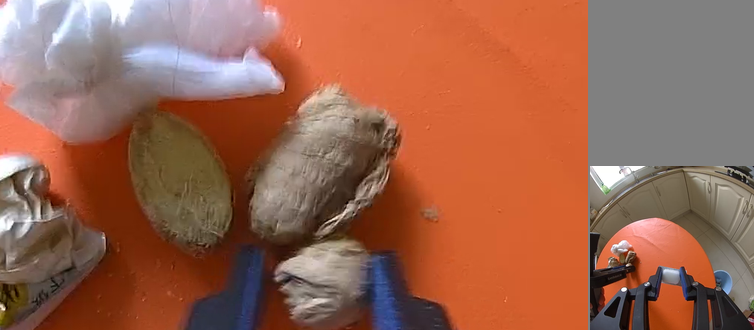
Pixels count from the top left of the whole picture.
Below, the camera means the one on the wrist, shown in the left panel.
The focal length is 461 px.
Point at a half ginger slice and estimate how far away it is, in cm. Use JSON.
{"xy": [180, 194], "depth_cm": 13.9}
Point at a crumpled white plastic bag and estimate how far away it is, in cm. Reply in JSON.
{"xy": [120, 49], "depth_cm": 12.2}
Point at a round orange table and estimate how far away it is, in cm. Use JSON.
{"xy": [499, 41], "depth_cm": 18.1}
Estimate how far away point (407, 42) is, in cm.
17.6
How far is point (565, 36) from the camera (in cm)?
18.6
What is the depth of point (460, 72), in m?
0.18
